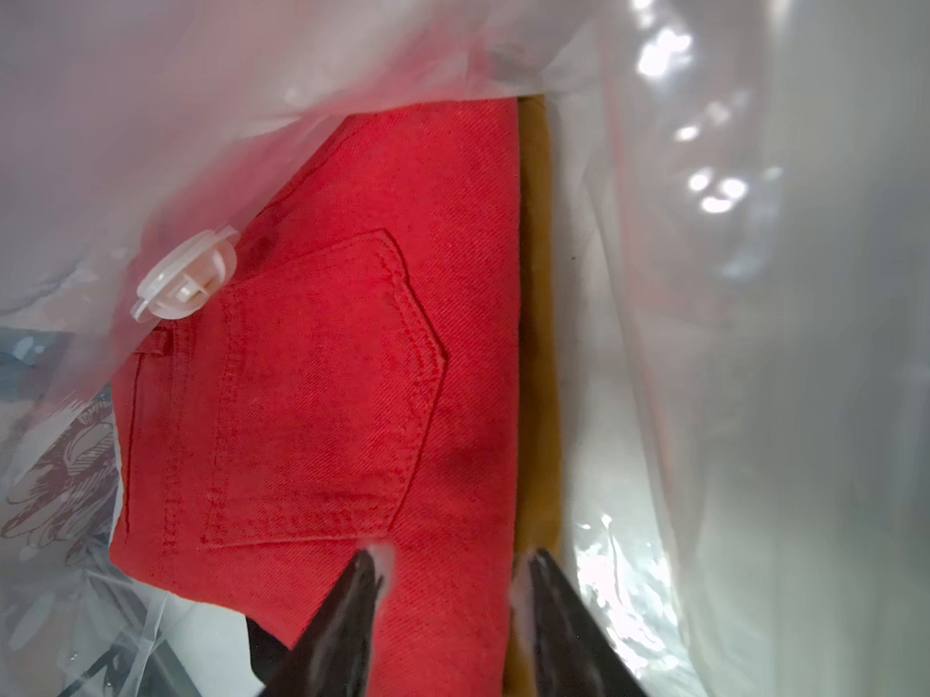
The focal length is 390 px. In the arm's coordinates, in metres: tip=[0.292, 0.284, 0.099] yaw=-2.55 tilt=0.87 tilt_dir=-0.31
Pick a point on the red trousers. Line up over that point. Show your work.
Red trousers: at (357, 362)
Going straight down, the gripper lands at: (571, 505)
Error right in the image ~ -0.059 m
Error up in the image ~ 0.054 m
Image right, in the arm's axes = (cos(yaw), sin(yaw)) = (cos(-2.55), sin(-2.55)) = (-0.830, -0.558)
Image up, in the arm's axes = (-sin(yaw), cos(yaw)) = (0.558, -0.830)
Move = error right * image right + error up * image up = -0.059 * (-0.830, -0.558) + 0.054 * (0.558, -0.830) = (0.079, -0.012) m
Goal = tip + move = (0.292, 0.284) + (0.079, -0.012) = (0.371, 0.272) m
Length of the move = sqrt(0.079**2 + (-0.012)**2) = 0.080 m
Lined up before moving (within 0.02 m)? 0.080 >= 0.02, so no
